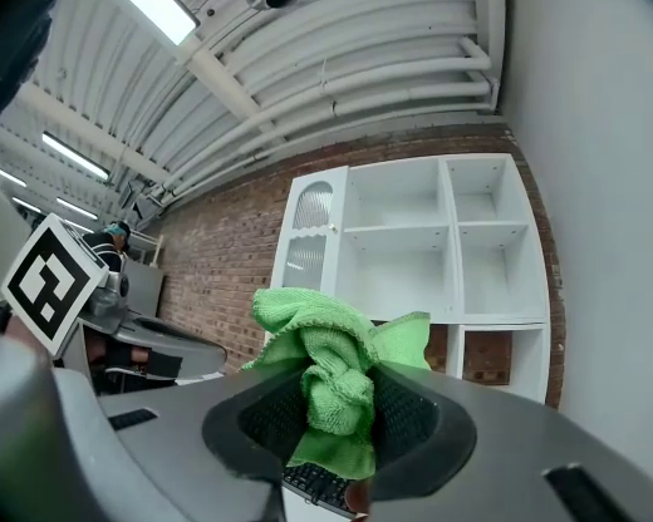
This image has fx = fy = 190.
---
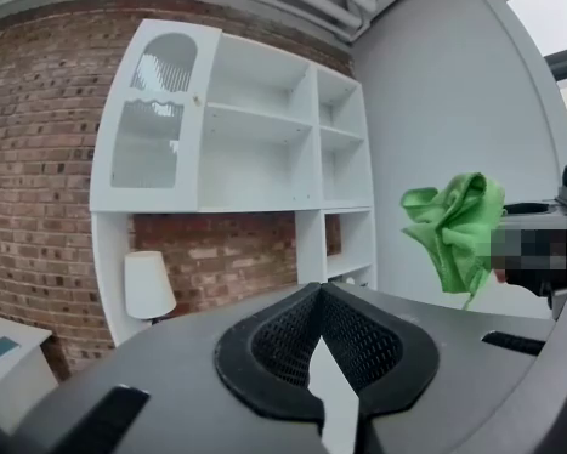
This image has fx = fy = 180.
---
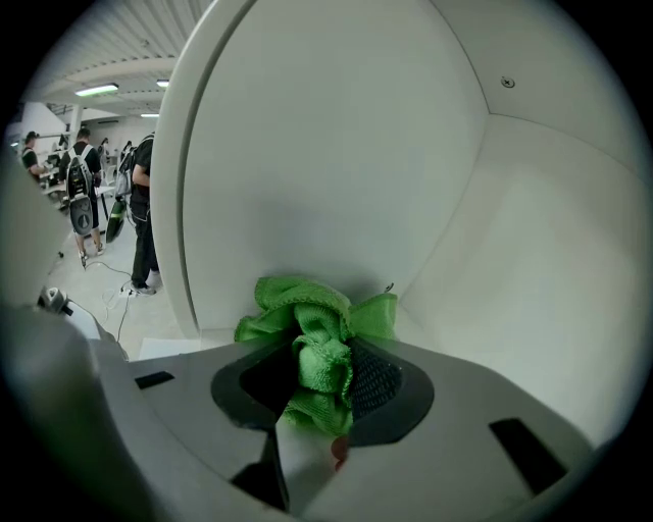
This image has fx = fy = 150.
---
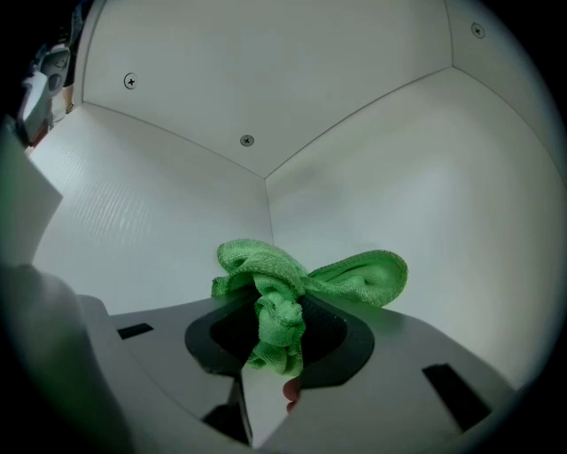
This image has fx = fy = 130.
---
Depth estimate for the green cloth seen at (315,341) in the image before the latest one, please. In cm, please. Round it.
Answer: 8 cm
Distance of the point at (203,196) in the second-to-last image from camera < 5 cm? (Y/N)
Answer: N
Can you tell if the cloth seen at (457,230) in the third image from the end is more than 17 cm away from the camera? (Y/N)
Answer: N
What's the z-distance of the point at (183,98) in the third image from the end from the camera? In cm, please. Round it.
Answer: 44 cm
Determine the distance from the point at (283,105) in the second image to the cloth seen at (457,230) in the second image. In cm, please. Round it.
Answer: 94 cm
